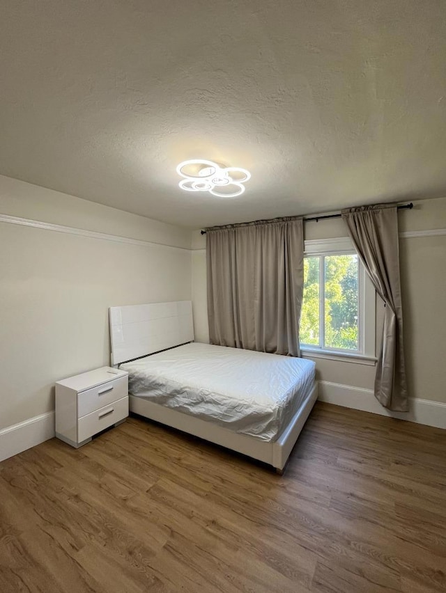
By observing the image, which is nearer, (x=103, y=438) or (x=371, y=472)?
(x=371, y=472)

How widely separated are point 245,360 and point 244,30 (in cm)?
288

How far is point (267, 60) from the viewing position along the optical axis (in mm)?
1076

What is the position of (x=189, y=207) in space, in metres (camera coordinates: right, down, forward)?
(-0.40, -1.08, 3.01)

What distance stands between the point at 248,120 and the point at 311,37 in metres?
0.51

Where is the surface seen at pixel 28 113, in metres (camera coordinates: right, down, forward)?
(-1.09, -1.03, 1.39)

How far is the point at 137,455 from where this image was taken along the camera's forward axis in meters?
2.24

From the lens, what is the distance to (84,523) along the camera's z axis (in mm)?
1577

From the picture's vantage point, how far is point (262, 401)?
207cm

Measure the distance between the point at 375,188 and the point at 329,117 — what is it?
53.2 inches

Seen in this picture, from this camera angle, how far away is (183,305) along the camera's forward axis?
4141 millimetres

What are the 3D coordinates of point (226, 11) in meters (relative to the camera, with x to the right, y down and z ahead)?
(0.01, -1.02, 0.89)

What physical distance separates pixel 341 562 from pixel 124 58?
8.95 feet

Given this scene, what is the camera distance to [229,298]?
3889 millimetres

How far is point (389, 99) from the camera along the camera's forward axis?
1286 millimetres

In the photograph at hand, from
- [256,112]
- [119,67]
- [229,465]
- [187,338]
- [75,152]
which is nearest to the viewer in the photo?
[119,67]

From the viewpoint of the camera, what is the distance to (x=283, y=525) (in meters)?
1.58

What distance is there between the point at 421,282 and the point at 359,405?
164 centimetres

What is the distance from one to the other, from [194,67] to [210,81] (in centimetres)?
9

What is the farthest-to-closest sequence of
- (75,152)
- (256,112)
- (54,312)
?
(54,312), (75,152), (256,112)

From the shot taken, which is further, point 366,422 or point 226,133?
point 366,422

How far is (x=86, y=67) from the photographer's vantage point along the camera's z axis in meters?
1.12

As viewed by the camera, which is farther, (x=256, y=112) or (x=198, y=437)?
(x=198, y=437)
